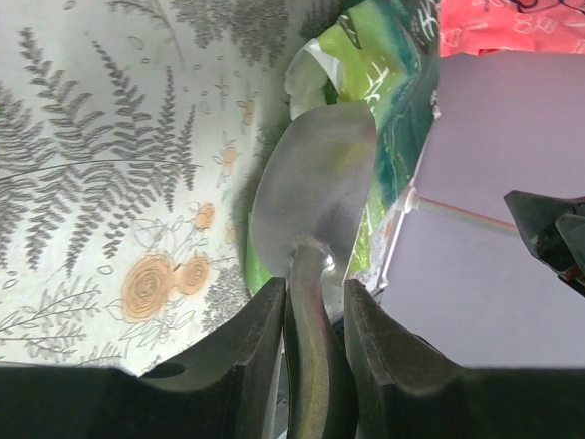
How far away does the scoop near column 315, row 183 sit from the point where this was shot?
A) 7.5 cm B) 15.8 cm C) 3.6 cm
B
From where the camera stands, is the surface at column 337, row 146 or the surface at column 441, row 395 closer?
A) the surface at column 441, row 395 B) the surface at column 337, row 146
A
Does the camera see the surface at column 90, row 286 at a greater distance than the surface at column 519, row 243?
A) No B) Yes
A
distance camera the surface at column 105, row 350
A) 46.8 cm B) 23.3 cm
B
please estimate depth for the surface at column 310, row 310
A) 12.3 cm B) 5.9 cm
A
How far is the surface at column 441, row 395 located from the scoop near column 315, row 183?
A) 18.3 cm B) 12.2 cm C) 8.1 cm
B
